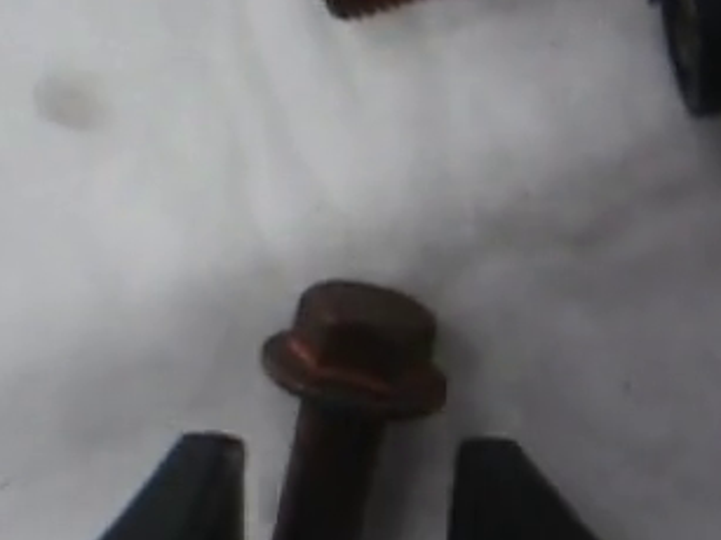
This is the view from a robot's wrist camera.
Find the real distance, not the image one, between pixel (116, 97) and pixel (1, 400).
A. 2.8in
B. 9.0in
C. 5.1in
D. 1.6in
D
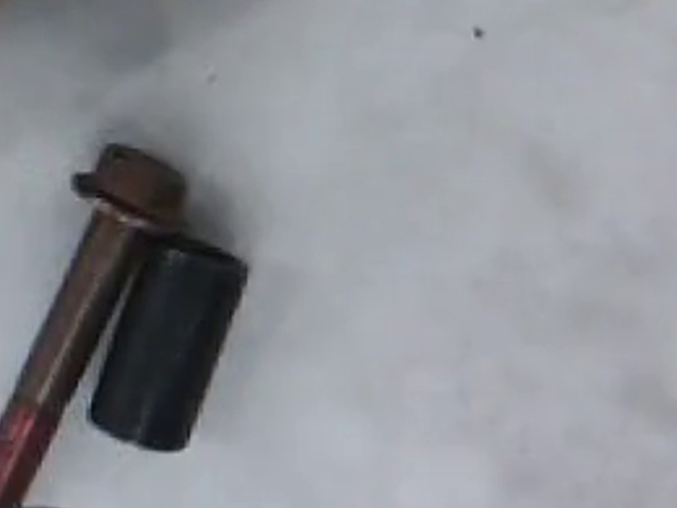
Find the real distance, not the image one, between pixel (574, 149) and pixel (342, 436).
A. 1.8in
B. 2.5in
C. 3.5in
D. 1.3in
B
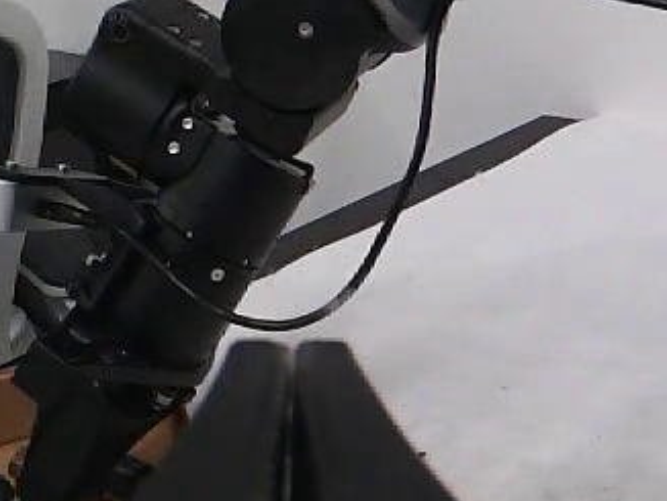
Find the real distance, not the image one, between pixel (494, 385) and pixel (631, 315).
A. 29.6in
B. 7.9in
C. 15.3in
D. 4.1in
D
